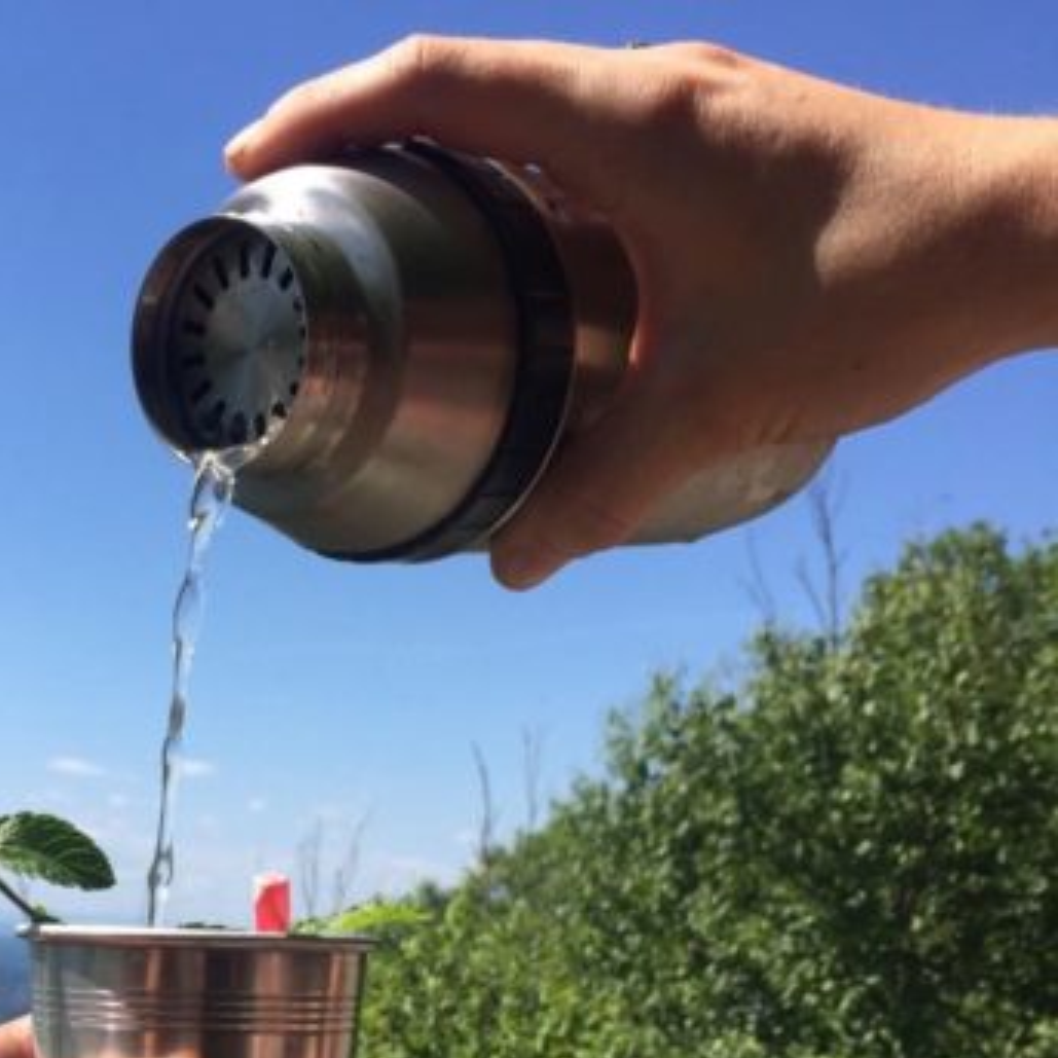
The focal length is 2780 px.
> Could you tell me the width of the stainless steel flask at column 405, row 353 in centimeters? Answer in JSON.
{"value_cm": 9.0}
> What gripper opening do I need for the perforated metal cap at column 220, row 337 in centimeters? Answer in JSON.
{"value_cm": 5.0}
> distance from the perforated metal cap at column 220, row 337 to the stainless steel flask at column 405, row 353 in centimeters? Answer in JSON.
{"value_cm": 4.5}
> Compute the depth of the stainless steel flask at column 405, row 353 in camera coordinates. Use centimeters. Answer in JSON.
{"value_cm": 58.7}
